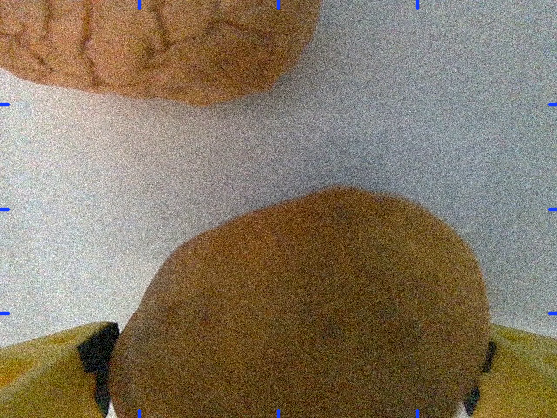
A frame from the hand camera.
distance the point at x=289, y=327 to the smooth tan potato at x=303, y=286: 1.0 cm.
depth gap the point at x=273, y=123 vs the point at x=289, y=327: 3.3 cm.
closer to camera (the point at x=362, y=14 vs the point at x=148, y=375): The point at x=148, y=375.
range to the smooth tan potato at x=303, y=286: 7.9 cm.
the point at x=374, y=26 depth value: 9.7 cm.
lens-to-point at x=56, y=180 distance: 12.5 cm.
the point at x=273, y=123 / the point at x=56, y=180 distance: 8.4 cm.
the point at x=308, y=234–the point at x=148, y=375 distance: 4.9 cm.
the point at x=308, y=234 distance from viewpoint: 8.9 cm.
